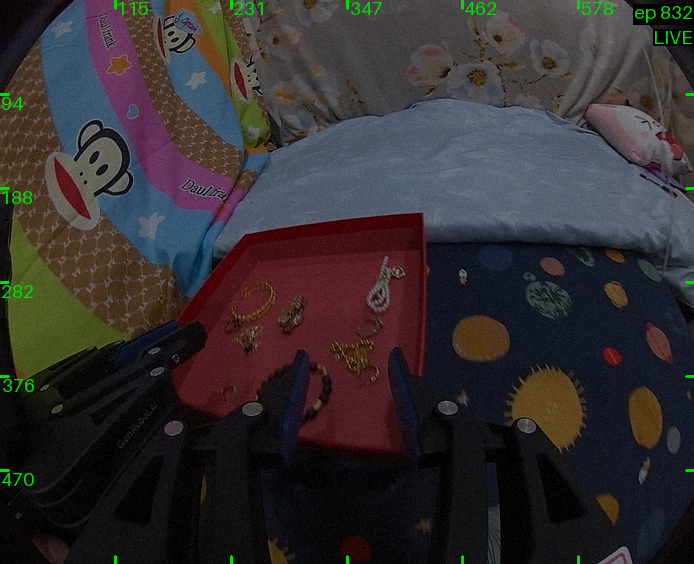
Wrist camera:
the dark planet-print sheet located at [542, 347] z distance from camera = 6.9 inches
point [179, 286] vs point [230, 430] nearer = point [230, 430]
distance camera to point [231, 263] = 12.7 inches
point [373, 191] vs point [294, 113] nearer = point [373, 191]
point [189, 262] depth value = 14.1 inches
